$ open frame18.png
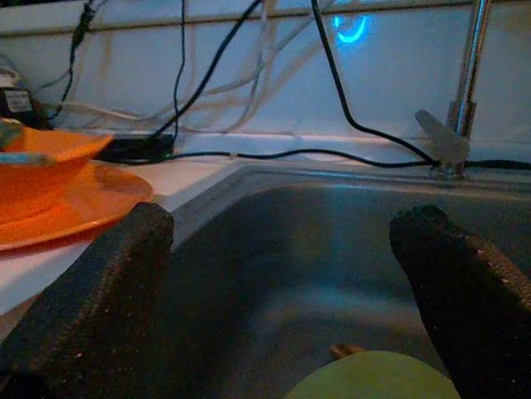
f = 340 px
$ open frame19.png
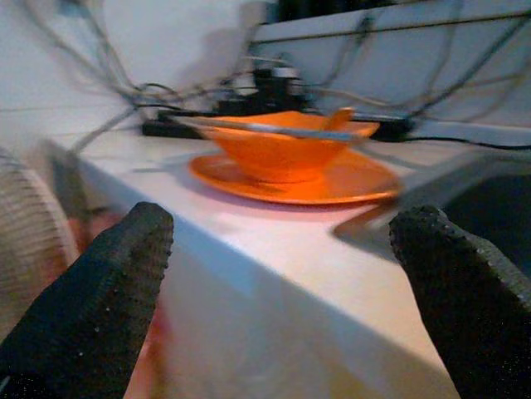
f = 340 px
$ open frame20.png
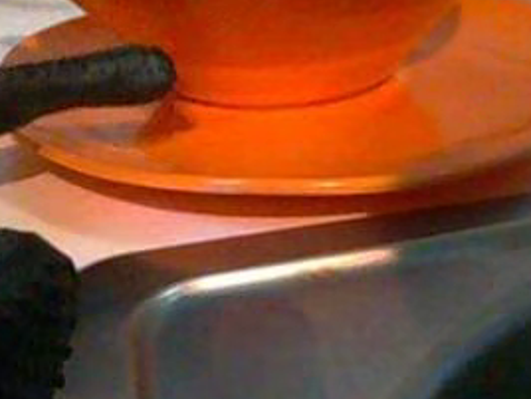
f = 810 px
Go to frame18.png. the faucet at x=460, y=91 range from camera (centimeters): 37.0
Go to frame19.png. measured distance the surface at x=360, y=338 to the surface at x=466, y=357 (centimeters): 9.6
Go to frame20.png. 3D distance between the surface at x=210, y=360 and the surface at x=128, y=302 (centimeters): 2.9
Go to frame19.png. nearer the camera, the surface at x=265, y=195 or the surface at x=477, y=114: surface at x=265, y=195
